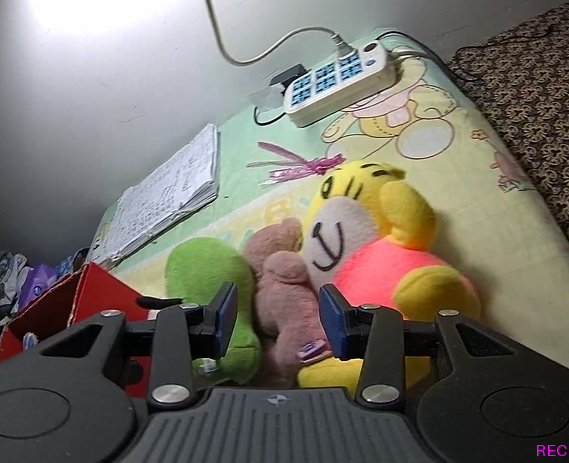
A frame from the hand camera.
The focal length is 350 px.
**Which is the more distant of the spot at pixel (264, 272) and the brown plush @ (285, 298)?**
The spot at pixel (264, 272), by depth.

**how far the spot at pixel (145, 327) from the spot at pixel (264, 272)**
0.215 m

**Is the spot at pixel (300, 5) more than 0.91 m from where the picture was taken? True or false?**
false

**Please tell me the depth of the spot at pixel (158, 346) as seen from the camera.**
It's about 0.074 m away.

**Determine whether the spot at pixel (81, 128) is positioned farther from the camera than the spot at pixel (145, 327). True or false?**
true

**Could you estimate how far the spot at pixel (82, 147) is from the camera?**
It's 0.684 m away.

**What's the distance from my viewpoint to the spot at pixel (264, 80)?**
Around 0.609 m.

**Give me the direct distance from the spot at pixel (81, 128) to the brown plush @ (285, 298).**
About 0.637 m, straight-line.

